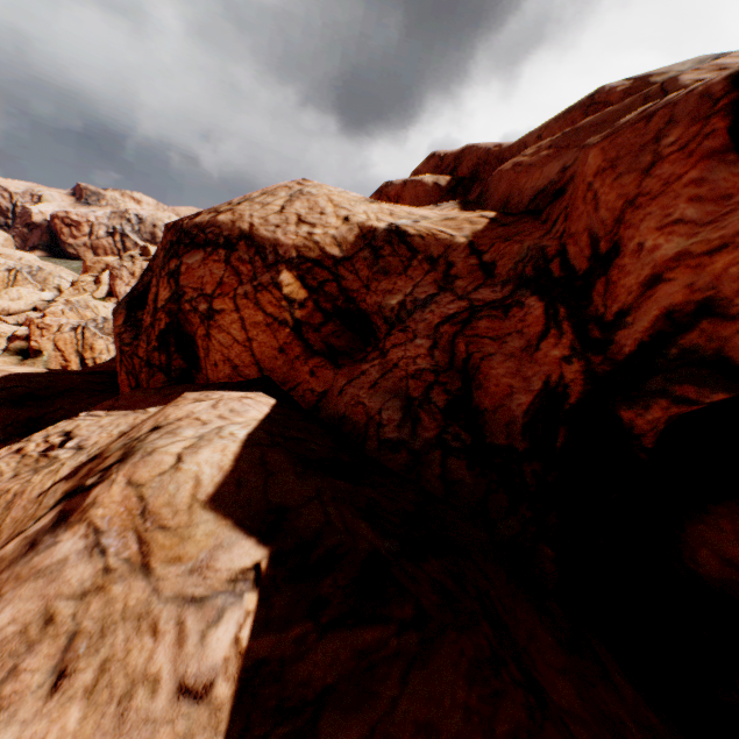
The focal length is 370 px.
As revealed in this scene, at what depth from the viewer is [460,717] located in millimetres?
3559

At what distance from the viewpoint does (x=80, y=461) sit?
7.68m

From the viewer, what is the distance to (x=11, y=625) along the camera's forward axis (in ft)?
13.7

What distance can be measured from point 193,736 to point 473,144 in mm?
25766

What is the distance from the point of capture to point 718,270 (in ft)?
16.1

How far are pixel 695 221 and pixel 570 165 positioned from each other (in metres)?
5.24

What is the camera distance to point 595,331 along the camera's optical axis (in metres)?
6.56

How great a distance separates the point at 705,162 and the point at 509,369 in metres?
4.15

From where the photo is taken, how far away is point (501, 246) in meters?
8.73

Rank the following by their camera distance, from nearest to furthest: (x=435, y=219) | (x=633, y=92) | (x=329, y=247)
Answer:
(x=329, y=247)
(x=435, y=219)
(x=633, y=92)

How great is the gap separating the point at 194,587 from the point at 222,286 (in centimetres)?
822

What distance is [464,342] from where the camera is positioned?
8217 mm

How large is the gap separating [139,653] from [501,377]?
6.87 m

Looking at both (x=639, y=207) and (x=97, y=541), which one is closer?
(x=97, y=541)

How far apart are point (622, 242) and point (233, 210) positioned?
10.4 m

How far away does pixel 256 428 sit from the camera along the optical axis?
699 centimetres

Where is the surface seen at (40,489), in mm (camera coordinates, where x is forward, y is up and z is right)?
(6857, -2210, -6087)

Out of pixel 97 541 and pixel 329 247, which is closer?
pixel 97 541

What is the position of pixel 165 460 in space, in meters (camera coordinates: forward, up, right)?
(6.12, -1.49, -3.36)

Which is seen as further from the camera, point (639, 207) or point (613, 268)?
point (613, 268)

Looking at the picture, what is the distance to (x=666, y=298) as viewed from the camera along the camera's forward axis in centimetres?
529

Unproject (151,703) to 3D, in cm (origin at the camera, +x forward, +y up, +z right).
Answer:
(357, -321, -210)

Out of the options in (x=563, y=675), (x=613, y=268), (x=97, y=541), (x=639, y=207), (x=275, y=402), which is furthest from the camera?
(x=275, y=402)
